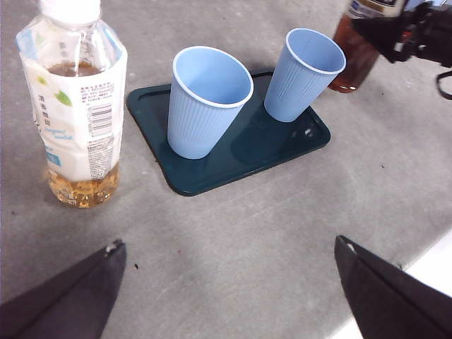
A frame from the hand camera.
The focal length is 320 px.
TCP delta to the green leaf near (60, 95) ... Left: 105 millimetres, up: 45 millimetres, forward: 94 millimetres.
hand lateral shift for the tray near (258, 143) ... Right: 35 millimetres.
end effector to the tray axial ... 316 millimetres.
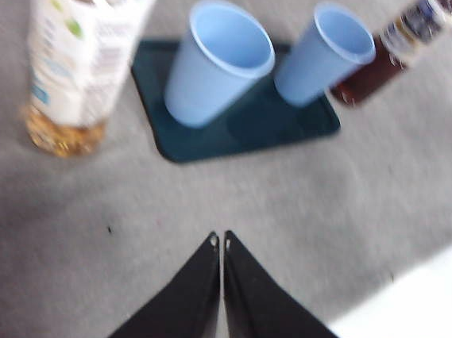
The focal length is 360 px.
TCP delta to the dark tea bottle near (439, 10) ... Right: 240 millimetres, up: 82 millimetres, forward: 328 millimetres.
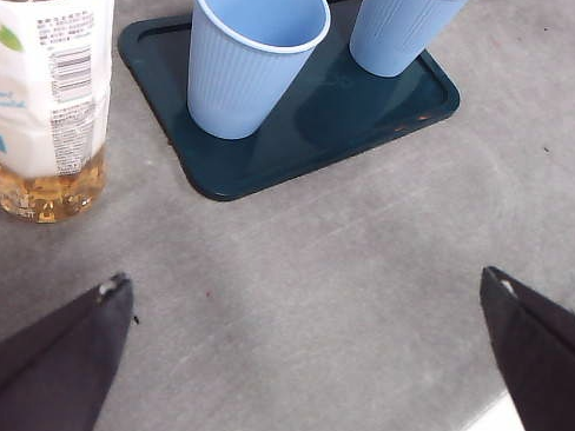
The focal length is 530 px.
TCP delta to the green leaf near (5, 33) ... Left: 110 millimetres, up: 45 millimetres, forward: 92 millimetres.
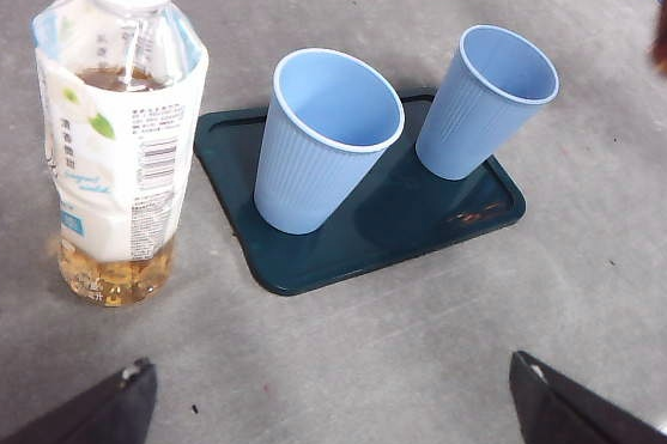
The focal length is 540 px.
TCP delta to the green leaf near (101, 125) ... Left: 88 millimetres, up: 40 millimetres, forward: 101 millimetres.
